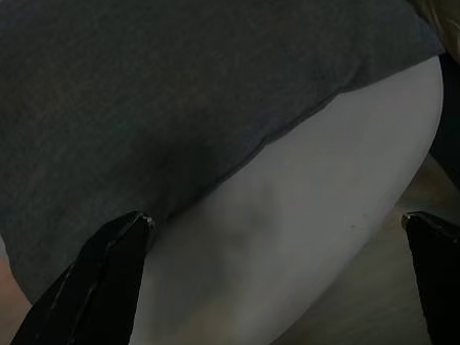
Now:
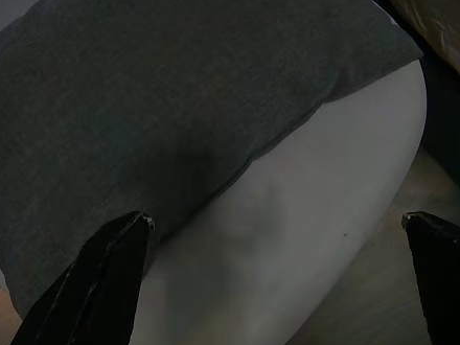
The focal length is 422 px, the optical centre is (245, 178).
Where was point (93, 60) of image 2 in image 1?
[112, 26]
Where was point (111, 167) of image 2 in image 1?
[124, 138]
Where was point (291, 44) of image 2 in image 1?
[315, 27]
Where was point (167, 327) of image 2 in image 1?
[166, 308]
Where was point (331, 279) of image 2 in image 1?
[335, 271]
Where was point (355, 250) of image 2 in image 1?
[361, 243]
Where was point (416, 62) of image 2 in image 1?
[436, 58]
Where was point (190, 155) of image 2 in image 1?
[205, 132]
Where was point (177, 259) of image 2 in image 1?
[180, 240]
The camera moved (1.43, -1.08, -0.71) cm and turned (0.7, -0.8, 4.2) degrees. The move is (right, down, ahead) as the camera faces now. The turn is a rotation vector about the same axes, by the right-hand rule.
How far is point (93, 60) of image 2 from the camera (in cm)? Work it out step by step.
Same point in image 1: (112, 26)
Lens distortion: small
Corrected for the turn = (112, 26) rotated by (-0.7, 0.8, -4.2) degrees = (109, 42)
Shift in y = 42 − 60 = -18 px
Pixels from centre = 42 − 178 = -136 px
Depth = (focal length × move down − pixels from centre × move ahead) / shift = (422 × (-1.08) − (-136) × (-0.71)) / (-18) = (-455.76 − 96.56) / (-18) = -552.32 / (-18) = 30.7 cm
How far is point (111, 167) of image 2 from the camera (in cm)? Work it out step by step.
Same point in image 1: (124, 138)
Lens distortion: small
Corrected for the turn = (124, 138) rotated by (-0.7, 0.8, -4.2) degrees = (128, 152)
Shift in x = 128 − 111 = 17 px
Pixels from centre = 128 − 245 = -117 px
Depth = (focal length × move right − pixels from centre × move ahead) / shift = (422 × 1.43 − (-117) × (-0.71)) / 17 = (603.46 − 83.07) / 17 = 520.39 / 17 = 30.6 cm
